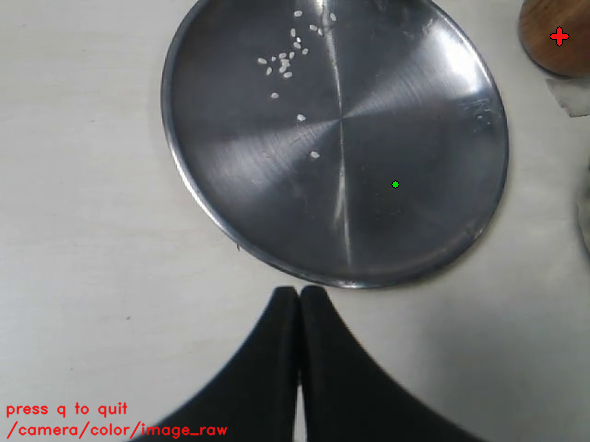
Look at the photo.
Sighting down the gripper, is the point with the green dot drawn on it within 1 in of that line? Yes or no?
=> no
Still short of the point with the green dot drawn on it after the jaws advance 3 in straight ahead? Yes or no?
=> yes
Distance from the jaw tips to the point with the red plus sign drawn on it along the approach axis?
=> 7.9 in
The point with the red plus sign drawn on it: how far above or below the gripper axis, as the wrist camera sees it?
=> up by 2.7 in
